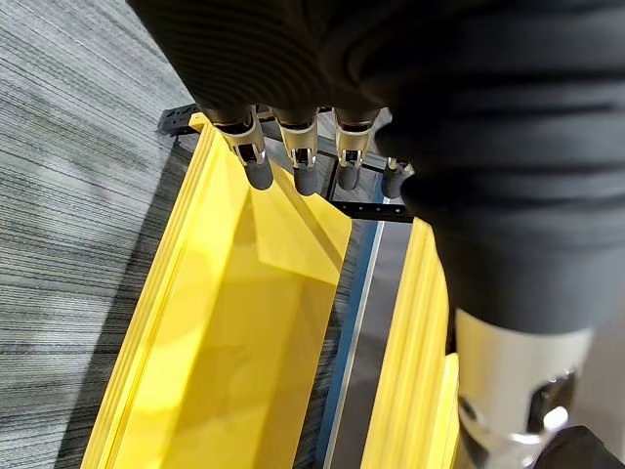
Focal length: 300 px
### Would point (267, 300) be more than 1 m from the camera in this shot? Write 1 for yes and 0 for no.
0

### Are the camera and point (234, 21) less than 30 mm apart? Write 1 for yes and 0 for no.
0

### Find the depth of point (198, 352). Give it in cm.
45.9 cm.

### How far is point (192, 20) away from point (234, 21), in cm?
1.0 cm.

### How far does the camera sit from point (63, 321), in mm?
483 mm.

